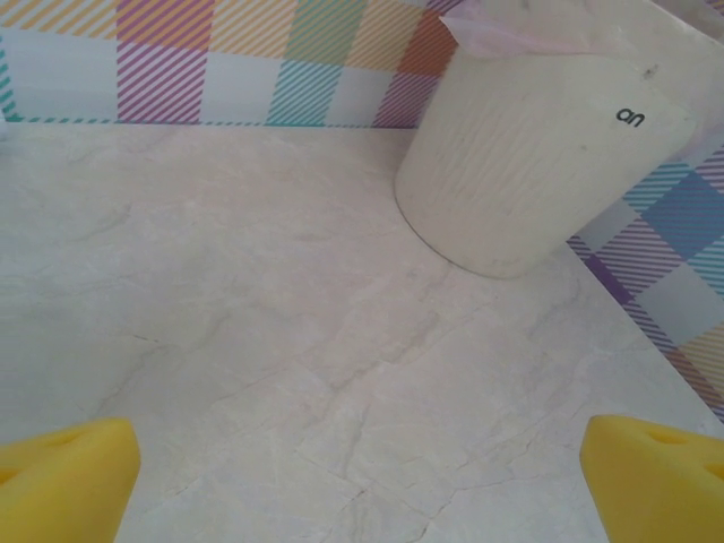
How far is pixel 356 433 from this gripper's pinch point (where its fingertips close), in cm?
27.3

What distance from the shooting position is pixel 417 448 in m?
0.362

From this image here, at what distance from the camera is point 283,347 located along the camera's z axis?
1.222 feet

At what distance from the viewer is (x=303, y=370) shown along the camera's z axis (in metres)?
0.367

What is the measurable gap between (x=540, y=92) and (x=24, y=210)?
439 millimetres

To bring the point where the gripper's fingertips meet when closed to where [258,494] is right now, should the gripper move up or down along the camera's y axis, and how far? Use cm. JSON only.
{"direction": "down", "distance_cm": 11.4}

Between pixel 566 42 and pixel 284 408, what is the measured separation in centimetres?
35.7

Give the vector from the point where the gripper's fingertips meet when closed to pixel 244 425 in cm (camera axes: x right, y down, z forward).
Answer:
(-8.1, 7.6, 22.8)

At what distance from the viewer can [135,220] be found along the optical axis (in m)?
0.395

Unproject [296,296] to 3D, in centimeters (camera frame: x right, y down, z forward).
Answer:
(-5.4, 2.2, 41.2)

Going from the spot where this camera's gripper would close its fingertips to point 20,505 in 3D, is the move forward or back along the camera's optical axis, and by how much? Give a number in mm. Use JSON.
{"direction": "back", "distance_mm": 31}

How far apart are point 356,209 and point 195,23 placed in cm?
25.2

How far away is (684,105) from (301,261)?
0.349m

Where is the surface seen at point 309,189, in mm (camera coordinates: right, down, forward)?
(-53, -96, 512)

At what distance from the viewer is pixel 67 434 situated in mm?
81

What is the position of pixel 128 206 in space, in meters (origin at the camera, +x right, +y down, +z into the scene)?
(-0.206, -0.060, 0.401)

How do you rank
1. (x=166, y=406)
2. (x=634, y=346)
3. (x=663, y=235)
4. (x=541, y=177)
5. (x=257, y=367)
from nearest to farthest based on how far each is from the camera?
(x=166, y=406) < (x=257, y=367) < (x=541, y=177) < (x=634, y=346) < (x=663, y=235)

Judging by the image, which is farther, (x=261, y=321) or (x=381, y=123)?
(x=381, y=123)

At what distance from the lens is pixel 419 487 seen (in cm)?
34.3

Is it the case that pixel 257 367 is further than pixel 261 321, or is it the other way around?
pixel 261 321

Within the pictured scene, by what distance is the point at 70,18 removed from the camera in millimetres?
386

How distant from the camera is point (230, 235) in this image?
1.393 feet

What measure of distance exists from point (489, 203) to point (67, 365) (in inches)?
15.51

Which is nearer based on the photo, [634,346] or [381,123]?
[634,346]

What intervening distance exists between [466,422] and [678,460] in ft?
1.137

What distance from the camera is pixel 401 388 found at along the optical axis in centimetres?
39.3

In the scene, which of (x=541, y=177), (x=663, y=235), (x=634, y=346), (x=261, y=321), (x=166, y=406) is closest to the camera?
(x=166, y=406)
